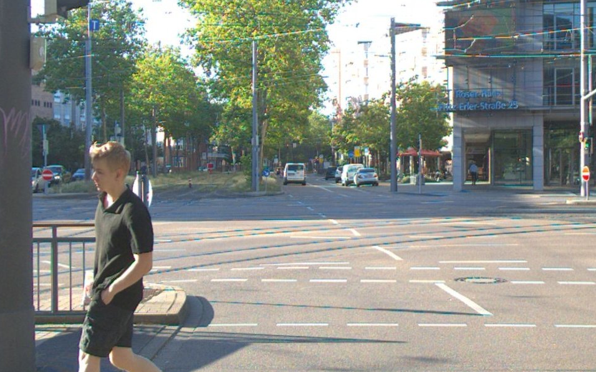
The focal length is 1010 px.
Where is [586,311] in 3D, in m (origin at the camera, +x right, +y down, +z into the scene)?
(3.22, 1.33, 11.10)

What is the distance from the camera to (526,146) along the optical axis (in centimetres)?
6975

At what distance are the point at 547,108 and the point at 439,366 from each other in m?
55.8

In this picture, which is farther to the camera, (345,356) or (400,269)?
(400,269)

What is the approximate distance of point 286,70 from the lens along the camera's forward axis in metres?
78.8

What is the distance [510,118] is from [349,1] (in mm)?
16701

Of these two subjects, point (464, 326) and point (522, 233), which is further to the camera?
point (522, 233)

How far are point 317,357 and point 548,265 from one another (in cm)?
869

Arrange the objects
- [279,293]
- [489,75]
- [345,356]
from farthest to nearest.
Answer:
[489,75] > [279,293] > [345,356]

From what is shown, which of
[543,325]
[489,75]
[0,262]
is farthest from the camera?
[489,75]

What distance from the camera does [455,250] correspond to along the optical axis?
18.7 m

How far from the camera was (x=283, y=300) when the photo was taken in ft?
39.3

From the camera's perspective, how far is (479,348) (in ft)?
28.3

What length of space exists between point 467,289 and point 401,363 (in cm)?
504

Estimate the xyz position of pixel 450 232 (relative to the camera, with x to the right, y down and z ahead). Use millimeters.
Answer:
(3660, 1079, 24040)

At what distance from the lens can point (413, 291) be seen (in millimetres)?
12747

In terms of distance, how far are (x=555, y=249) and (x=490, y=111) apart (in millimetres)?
45541

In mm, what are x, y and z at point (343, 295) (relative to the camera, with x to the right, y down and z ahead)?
(563, 1286, 12396)

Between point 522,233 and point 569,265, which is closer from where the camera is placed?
point 569,265

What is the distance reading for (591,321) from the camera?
1029 cm

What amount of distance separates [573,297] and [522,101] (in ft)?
170

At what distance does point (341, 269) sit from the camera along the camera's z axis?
15.6 metres

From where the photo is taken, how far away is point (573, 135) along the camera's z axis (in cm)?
6669
